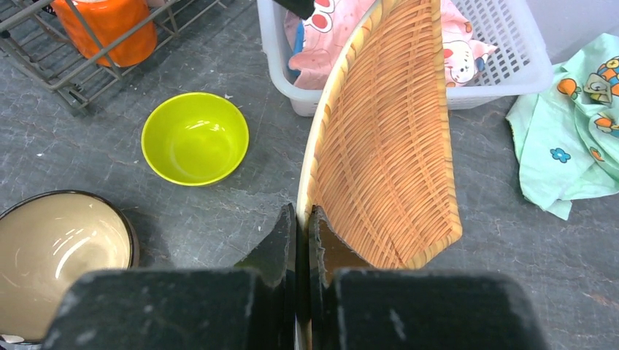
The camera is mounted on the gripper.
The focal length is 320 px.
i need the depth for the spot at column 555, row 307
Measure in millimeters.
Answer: 393
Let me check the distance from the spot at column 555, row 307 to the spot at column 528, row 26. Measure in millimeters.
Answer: 359
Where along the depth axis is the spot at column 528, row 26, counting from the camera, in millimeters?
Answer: 403
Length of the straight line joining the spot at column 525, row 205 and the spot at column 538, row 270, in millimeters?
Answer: 87
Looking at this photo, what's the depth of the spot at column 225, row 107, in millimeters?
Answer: 369
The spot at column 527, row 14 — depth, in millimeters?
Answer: 408
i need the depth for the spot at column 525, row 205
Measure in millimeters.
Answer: 435
